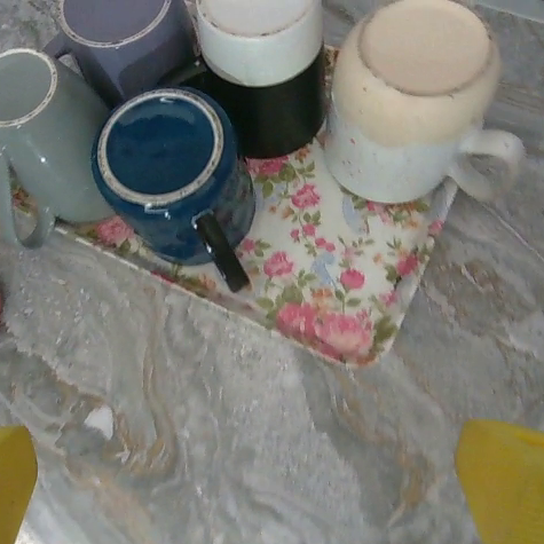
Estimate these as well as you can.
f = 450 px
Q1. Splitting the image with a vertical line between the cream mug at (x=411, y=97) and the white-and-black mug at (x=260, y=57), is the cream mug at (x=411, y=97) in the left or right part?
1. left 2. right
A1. 2.

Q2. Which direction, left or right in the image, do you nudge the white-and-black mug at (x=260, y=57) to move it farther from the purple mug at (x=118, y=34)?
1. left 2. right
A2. 2.

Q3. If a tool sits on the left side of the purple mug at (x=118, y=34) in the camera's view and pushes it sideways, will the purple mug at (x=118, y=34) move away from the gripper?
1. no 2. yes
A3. 1.

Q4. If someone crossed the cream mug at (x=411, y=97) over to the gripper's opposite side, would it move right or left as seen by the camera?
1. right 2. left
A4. 2.

